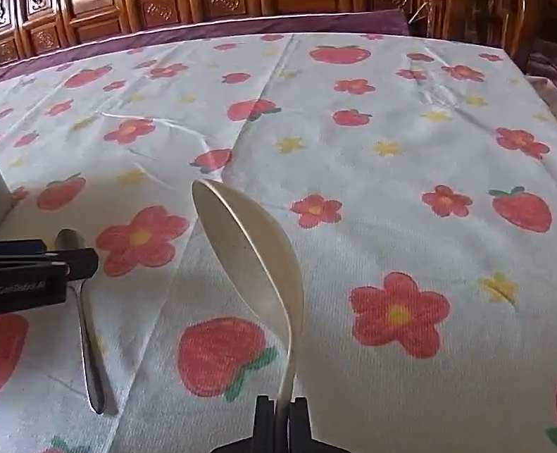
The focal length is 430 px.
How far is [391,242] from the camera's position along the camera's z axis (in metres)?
0.265

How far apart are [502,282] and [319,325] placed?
0.115 m

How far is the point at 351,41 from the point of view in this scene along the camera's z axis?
578 millimetres

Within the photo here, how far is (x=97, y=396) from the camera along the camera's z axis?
0.200 metres

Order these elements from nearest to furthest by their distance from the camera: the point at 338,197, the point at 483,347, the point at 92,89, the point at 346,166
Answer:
the point at 483,347 → the point at 338,197 → the point at 346,166 → the point at 92,89

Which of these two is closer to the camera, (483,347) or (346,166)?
(483,347)

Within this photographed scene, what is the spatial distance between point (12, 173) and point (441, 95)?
18.16 inches

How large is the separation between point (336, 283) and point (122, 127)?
1.010 ft

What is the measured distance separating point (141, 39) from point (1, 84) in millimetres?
509

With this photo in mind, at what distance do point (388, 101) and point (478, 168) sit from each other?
13.1 centimetres

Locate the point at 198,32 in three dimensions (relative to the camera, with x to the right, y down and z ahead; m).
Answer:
(-0.216, -0.541, 1.100)

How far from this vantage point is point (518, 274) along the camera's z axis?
23.7 cm

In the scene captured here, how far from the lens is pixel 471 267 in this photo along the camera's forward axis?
0.801 feet

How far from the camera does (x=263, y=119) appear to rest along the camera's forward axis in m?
0.405

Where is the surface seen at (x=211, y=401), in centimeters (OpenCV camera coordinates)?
(-3.3, 8.3, 19.4)

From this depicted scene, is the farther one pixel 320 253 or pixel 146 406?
pixel 320 253

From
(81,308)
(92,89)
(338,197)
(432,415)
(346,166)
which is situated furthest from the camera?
(92,89)

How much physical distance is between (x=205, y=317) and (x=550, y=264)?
218mm

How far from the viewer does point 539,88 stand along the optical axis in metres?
0.614

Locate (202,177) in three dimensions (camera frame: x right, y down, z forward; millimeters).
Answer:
(-60, -40, 340)

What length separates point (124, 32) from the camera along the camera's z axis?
1.285m

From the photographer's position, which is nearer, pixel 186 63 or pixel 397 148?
pixel 397 148

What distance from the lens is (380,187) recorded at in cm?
30.9
